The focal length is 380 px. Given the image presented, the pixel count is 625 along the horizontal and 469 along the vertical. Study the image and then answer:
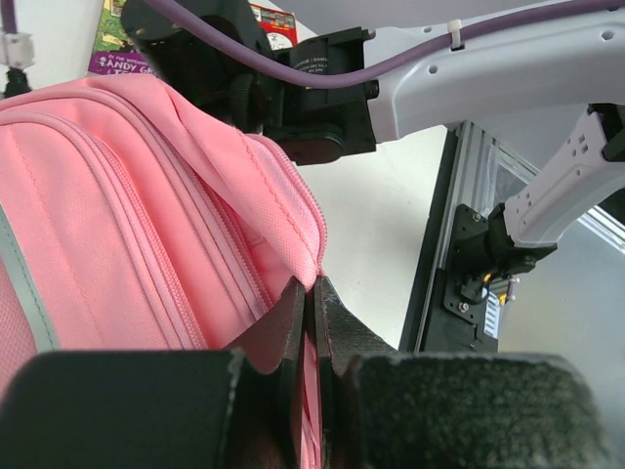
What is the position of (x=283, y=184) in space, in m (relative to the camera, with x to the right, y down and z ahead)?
(-0.012, -0.022, 0.148)

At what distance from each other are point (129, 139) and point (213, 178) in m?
0.04

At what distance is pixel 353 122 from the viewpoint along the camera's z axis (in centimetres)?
26.1

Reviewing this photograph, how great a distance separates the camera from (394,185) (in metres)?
0.61

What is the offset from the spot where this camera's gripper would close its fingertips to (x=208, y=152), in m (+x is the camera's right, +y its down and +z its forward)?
(-0.041, -0.052, 0.002)

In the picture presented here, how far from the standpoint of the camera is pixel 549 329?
649 mm

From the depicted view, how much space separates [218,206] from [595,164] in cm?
31.9

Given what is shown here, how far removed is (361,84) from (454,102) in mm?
63

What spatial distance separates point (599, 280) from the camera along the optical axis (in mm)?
763

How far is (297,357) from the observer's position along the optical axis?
0.253 ft

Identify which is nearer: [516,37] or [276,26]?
[516,37]

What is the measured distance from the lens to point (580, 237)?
784 mm

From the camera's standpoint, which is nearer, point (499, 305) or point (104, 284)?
point (104, 284)

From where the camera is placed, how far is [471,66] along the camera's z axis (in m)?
0.23

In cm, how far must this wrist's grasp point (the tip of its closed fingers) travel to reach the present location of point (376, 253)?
40.6

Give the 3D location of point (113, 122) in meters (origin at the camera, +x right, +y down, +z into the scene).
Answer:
(-0.087, -0.051, 0.164)

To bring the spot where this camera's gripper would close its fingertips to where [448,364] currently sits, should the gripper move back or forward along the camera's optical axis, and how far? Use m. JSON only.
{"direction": "back", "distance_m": 0.116}

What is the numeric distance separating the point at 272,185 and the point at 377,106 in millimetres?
136

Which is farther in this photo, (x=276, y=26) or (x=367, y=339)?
(x=276, y=26)

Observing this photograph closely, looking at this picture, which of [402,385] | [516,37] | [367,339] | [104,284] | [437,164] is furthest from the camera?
[437,164]

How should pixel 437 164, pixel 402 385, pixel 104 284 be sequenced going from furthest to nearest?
pixel 437 164
pixel 104 284
pixel 402 385

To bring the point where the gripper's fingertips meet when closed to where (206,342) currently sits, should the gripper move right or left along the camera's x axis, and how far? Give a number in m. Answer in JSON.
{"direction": "left", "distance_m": 0.040}

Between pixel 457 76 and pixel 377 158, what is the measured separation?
0.38m

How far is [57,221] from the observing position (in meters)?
0.15

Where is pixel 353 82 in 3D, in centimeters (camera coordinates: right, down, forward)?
(2.4, -9.9, 24.1)

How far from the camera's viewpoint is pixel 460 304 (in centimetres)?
57.0

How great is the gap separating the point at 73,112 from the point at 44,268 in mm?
71
